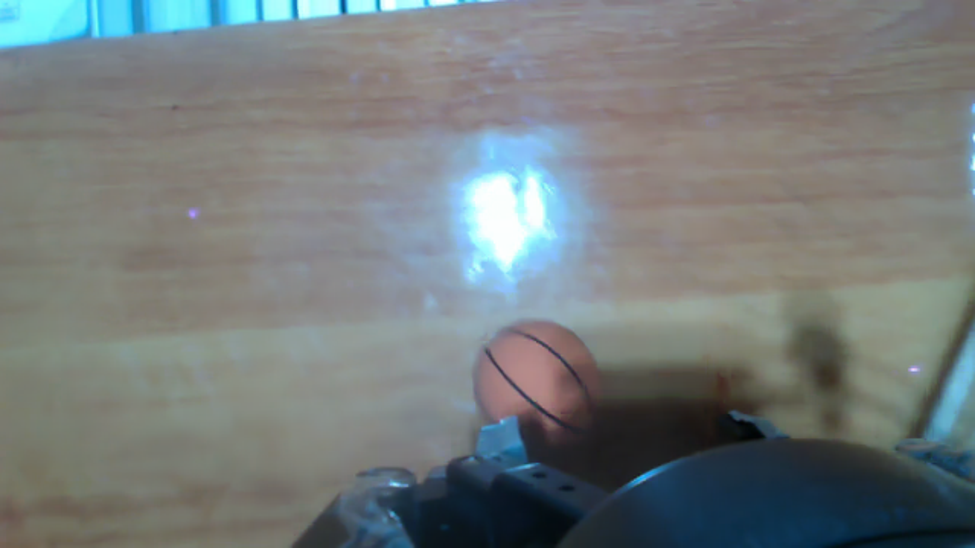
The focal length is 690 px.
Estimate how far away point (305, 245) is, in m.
0.373
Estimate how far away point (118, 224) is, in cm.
37.8
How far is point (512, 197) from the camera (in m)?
0.369
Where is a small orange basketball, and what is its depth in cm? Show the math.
Pixel: (537, 372)
Edges: (479, 355), (596, 398)
Span in pixels = √((596 − 479)² + (398 − 355)²) = 125 px
Real span ≈ 6.6 cm
Depth = focal length × real span ÷ span in pixels = 690 × 6.6 ÷ 125 = 36.4 cm
